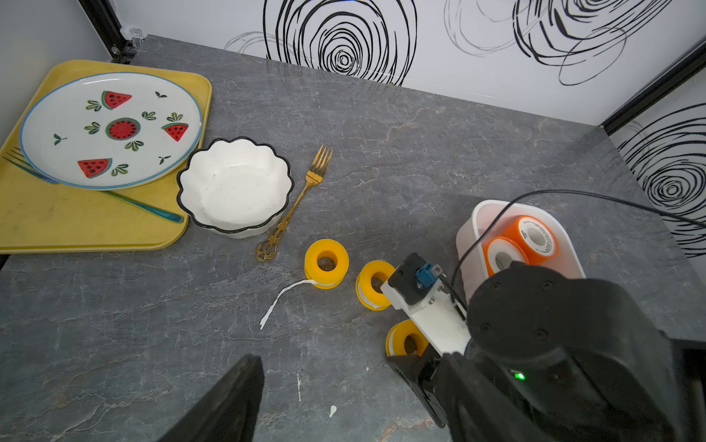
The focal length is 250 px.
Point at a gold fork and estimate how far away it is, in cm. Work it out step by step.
Pixel: (302, 196)
Edge pixels: (260, 261), (331, 148)
Size in the image = sqrt((331 - 260)^2 + (261 - 148)^2) = 133 px
Real size ≈ 21.8 cm
Distance = focal length * real size / size in the image = 250 * 21.8 / 133 = 41.0 cm
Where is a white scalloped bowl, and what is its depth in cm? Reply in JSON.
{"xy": [234, 186], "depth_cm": 35.7}
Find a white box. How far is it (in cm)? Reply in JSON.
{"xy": [477, 214], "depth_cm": 37.0}
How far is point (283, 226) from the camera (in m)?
0.352
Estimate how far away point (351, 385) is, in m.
0.288
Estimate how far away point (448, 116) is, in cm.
55.3
